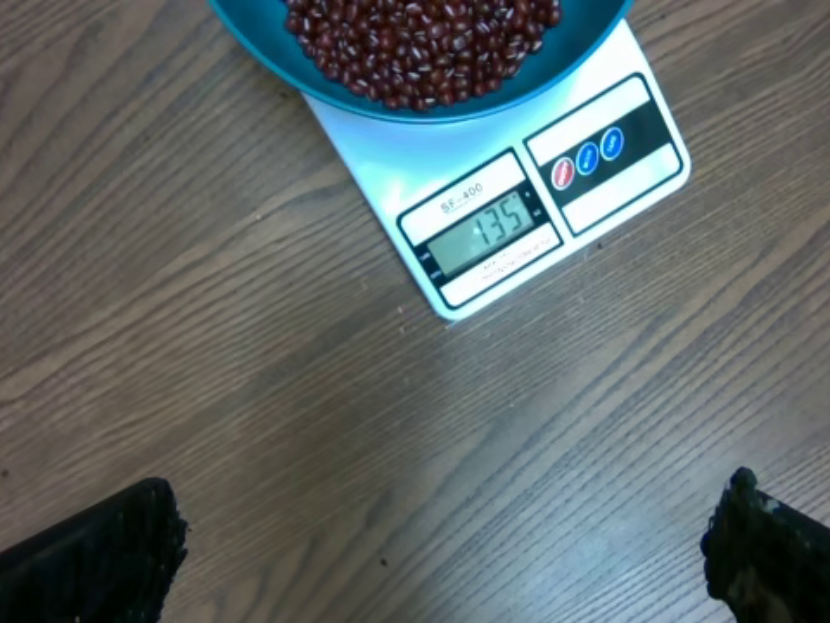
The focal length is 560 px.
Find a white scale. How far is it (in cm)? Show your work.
Location: (498, 189)
Endpoints: (377, 215), (643, 55)
Size in pixels = √((643 - 377)² + (215 - 55)²) = 310 px
Physical size ≈ 15.3 cm
Distance from the camera = focal length · physical size / size in pixels = 560 · 15.3 / 310 = 27.6 cm
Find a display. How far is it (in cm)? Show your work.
Location: (491, 227)
Endpoints: (436, 262), (526, 207)
Size in pixels = √((526 - 436)² + (262 - 207)²) = 105 px
Physical size ≈ 5.3 cm
Distance from the camera = focal length · physical size / size in pixels = 560 · 5.3 / 105 = 28.3 cm
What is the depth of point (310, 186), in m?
0.29
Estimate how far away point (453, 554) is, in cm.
32.0
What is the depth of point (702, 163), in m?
0.30
